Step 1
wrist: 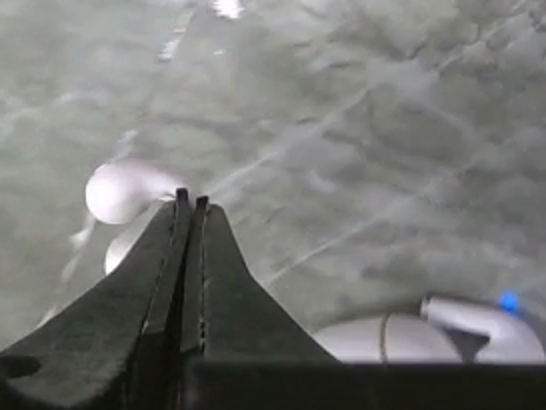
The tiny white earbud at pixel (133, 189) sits 15.1cm from the camera.
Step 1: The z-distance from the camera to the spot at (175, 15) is 18.9cm.
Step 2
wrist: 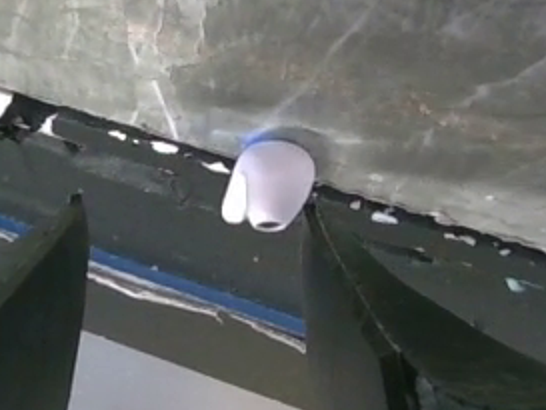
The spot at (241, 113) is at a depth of 16.2cm.
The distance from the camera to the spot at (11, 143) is 20.0cm.
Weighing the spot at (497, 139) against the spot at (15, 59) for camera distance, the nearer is the spot at (497, 139).
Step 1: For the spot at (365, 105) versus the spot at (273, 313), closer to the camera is the spot at (273, 313).
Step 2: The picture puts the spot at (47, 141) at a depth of 19.4cm.
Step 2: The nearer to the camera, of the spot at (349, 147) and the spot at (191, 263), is the spot at (349, 147).
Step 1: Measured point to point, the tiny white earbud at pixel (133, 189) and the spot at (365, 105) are 6.5cm apart.
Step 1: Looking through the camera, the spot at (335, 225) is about 20.6cm away.
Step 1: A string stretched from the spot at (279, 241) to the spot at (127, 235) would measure 4.4cm.
